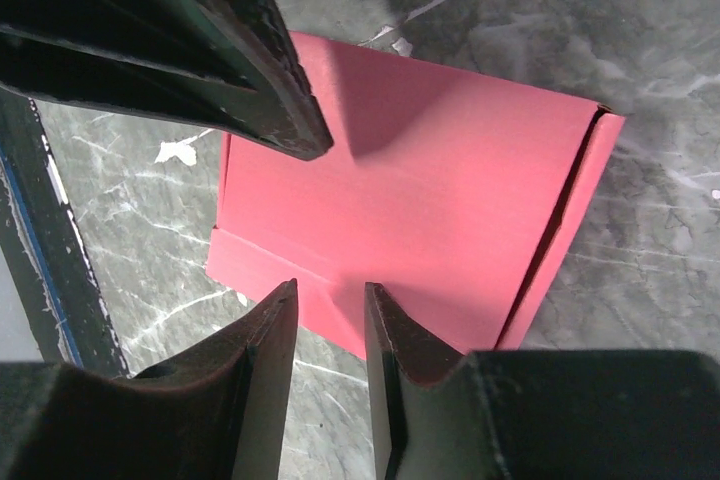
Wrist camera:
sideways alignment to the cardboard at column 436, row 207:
Right by 33 mm
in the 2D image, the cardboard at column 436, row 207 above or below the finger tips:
Above
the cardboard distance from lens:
134 mm
